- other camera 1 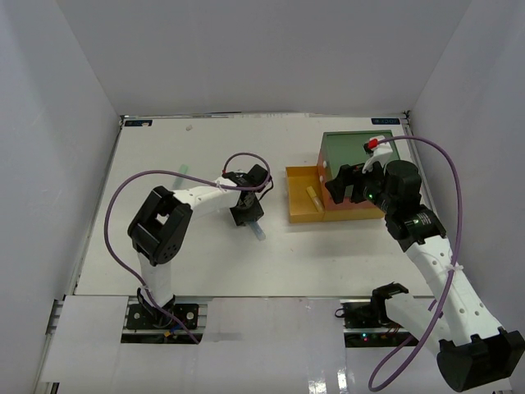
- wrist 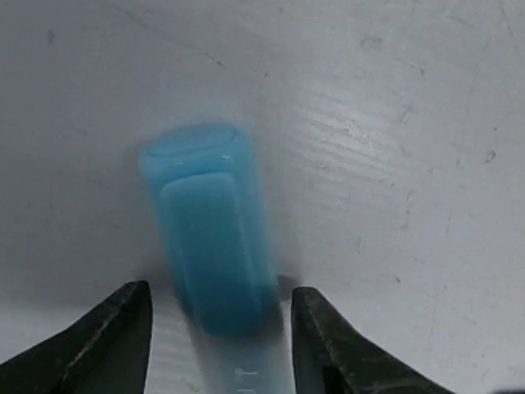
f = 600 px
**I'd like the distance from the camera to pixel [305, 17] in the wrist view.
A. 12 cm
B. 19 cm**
A.

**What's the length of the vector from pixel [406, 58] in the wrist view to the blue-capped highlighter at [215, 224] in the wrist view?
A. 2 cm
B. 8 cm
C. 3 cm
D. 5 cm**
D.

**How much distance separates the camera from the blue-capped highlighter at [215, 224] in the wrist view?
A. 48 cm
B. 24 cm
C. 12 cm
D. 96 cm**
C.

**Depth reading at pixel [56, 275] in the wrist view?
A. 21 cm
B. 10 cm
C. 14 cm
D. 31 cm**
C.

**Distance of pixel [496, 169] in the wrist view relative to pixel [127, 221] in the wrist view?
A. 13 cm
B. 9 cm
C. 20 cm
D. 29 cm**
B.

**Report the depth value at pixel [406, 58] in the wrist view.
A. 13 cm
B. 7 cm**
A.

